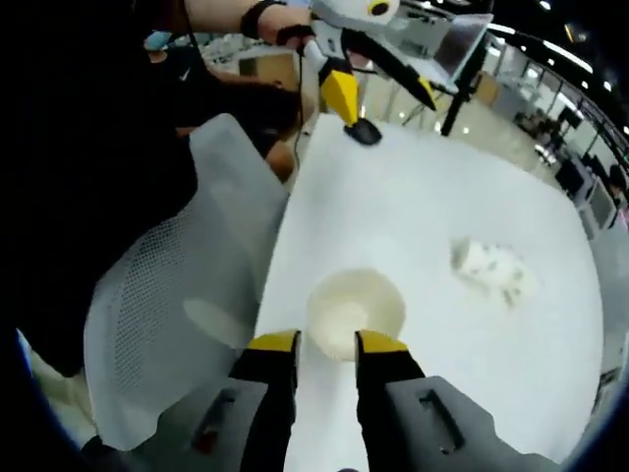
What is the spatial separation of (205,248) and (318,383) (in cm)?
19.4

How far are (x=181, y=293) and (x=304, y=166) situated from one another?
28.8 centimetres

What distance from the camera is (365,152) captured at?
1.268ft

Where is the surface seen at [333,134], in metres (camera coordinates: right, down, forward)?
(0.019, -0.230, 0.418)

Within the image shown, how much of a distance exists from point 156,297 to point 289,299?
0.155 m

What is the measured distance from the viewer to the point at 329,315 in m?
0.142

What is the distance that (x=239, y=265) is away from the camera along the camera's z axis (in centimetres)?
24.3

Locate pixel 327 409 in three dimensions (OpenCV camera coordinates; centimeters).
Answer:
(0.3, 19.3, 17.7)

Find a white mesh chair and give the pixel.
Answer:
(167, 295)

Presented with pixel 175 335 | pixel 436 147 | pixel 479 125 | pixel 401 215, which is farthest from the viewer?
pixel 479 125

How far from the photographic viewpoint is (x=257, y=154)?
10.38 inches

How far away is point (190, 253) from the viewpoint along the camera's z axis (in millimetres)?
180

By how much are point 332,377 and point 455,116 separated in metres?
0.747

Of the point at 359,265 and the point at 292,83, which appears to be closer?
the point at 359,265

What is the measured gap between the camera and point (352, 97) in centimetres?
12.4

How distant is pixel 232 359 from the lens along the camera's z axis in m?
0.215

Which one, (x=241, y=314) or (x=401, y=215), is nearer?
(x=241, y=314)

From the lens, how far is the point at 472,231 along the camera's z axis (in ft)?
0.990
